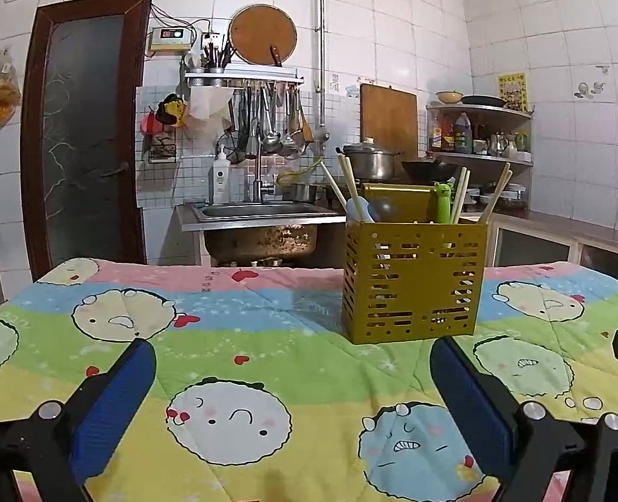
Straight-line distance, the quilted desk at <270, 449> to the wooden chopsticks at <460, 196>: fourteen inches.
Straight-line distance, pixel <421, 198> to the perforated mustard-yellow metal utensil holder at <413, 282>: five inches.
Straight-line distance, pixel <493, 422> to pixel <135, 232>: sixty-six inches.
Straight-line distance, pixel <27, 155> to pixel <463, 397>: seventy-two inches.
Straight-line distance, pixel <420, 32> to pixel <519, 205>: fifty-three inches.
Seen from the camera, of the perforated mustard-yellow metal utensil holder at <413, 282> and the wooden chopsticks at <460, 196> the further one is the wooden chopsticks.
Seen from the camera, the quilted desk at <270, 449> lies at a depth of eight inches.
